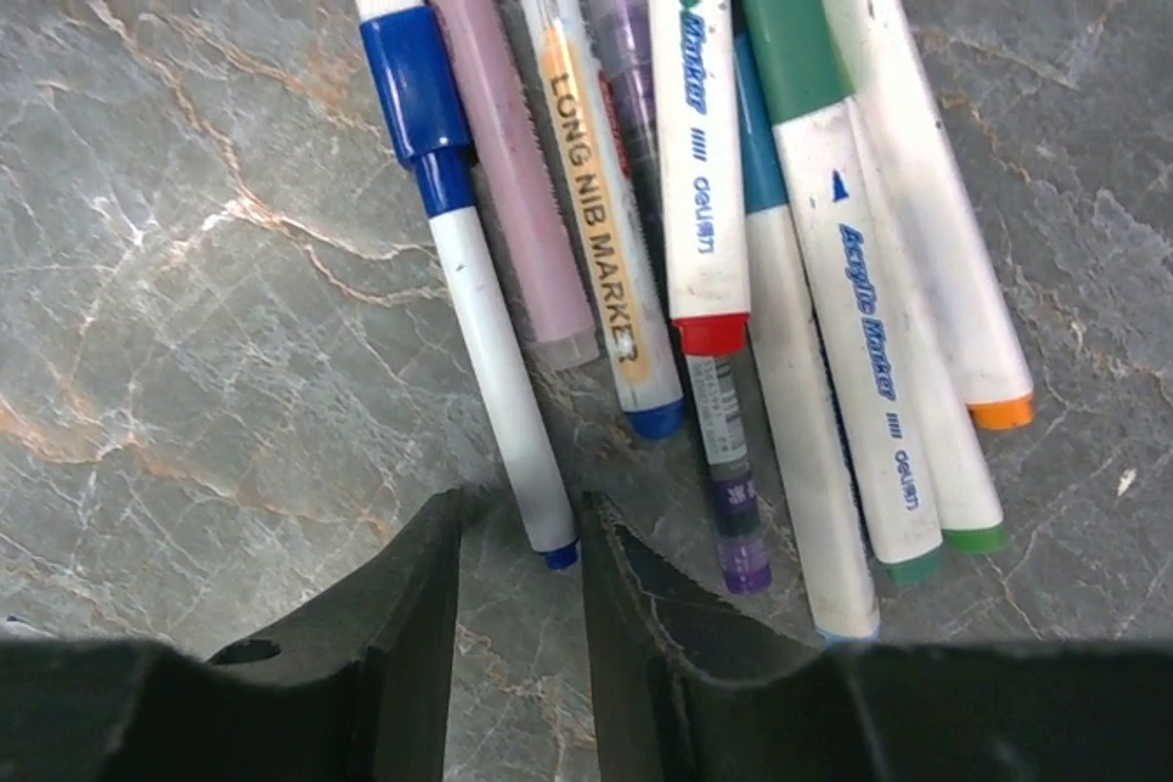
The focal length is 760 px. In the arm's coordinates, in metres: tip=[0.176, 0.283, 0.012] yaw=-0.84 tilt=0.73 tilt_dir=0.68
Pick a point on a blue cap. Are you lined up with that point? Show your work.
Blue cap: at (765, 192)
Going straight down, the gripper lands at: (520, 506)
Gap right in the picture ≈ 0.043 m
Gap up in the picture ≈ 0.060 m
Picture right, in the arm's axes = (cos(yaw), sin(yaw)) = (cos(-0.84), sin(-0.84)) = (0.667, -0.745)
Picture up, in the arm's axes = (-sin(yaw), cos(yaw)) = (0.745, 0.667)
Move = gap right × picture right + gap up × picture up = 0.043 × (0.667, -0.745) + 0.060 × (0.745, 0.667) = (0.073, 0.008) m
Target = tip + move = (0.176, 0.283) + (0.073, 0.008) = (0.249, 0.291) m
Length of the move = √(0.073² + 0.008²) = 0.073 m
Lined up (within 0.02 m)? 0.073 ≥ 0.02, so no
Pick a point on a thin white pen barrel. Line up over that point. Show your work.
Thin white pen barrel: at (498, 367)
Going straight down, the gripper lands at: (520, 506)
Gap right in the picture ≈ -0.004 m
Gap up in the picture ≈ 0.028 m
Picture right, in the arm's axes = (cos(yaw), sin(yaw)) = (cos(-0.84), sin(-0.84)) = (0.667, -0.745)
Picture up, in the arm's axes = (-sin(yaw), cos(yaw)) = (0.745, 0.667)
Move = gap right × picture right + gap up × picture up = -0.004 × (0.667, -0.745) + 0.028 × (0.745, 0.667) = (0.018, 0.022) m
Target = tip + move = (0.176, 0.283) + (0.018, 0.022) = (0.194, 0.305) m
Length of the move = √(0.018² + 0.022²) = 0.028 m
Lined up already (within 0.02 m)? 0.028 ≥ 0.02, so no
